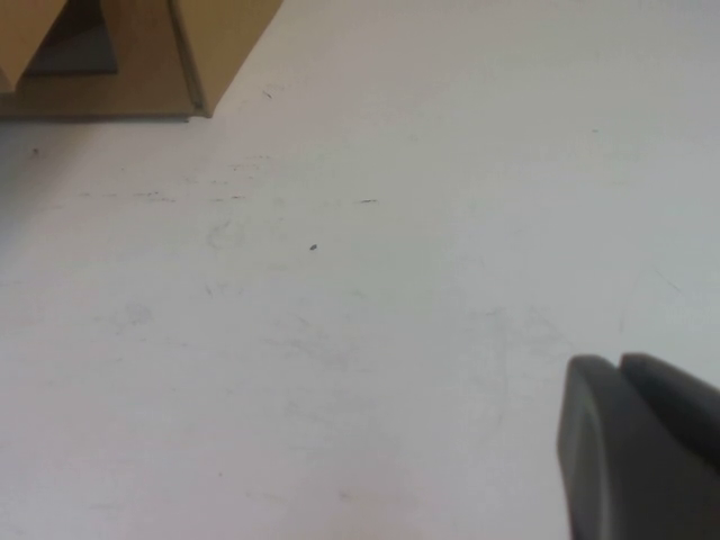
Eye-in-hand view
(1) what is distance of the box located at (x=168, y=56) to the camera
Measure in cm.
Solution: around 45.5 cm
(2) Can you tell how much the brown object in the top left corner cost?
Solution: No, I can't tell its price.
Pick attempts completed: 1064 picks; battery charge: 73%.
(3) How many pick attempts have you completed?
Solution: 1064 picks
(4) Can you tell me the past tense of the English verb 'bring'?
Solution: It's 'brought'.
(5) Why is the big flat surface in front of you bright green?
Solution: The surface isn't green; it is whitish with dark scuff marks.
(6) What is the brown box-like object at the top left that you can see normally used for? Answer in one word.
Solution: Storage
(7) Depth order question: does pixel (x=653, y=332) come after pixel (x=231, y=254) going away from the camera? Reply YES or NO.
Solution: NO
